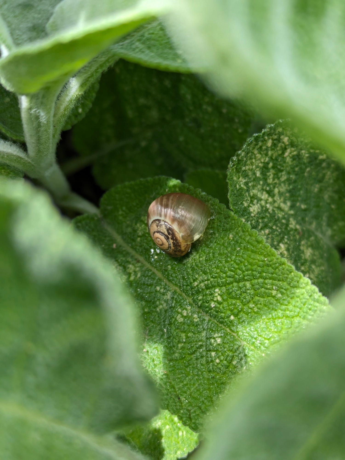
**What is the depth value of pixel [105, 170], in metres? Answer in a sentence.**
Pixel [105, 170] sits 0.198 m from the camera.

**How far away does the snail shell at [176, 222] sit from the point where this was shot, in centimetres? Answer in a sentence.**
The distance between the lens and the snail shell at [176, 222] is 15.8 cm.

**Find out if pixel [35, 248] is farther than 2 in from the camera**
yes

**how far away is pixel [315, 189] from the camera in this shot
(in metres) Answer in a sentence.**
Pixel [315, 189] sits 0.172 m from the camera.

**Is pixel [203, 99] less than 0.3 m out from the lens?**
yes

